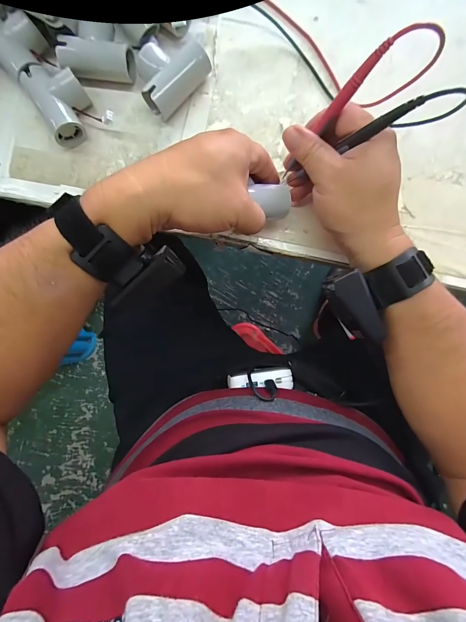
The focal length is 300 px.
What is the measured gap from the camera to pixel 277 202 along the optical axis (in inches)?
11.33

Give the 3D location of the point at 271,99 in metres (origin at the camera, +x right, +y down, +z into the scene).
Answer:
(0.043, -0.235, 0.330)

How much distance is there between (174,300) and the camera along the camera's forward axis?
497 mm

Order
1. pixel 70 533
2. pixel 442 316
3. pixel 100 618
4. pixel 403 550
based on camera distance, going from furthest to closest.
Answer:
pixel 442 316, pixel 70 533, pixel 403 550, pixel 100 618

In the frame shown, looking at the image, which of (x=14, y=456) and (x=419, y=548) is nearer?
(x=419, y=548)

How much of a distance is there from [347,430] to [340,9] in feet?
1.481

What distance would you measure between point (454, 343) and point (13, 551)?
1.096 ft

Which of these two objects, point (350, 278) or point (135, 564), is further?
point (350, 278)

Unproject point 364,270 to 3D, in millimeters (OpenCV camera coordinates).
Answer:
(118, -36, 267)

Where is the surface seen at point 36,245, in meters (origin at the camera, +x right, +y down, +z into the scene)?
(-0.130, -0.043, 0.196)

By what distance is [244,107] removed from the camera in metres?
0.331

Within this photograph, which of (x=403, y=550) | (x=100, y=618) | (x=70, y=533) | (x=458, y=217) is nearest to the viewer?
(x=100, y=618)

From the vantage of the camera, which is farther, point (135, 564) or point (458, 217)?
point (458, 217)

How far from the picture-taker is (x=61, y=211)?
203 mm

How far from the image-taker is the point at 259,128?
0.330 metres

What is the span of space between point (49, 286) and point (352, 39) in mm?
404

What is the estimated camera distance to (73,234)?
202 mm

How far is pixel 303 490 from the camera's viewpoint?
207mm

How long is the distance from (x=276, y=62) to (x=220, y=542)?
44.5 centimetres

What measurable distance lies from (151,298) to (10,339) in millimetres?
279

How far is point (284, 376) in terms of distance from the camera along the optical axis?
0.333 metres

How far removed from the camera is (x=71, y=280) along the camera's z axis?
8.25 inches

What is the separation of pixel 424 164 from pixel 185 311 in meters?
0.378
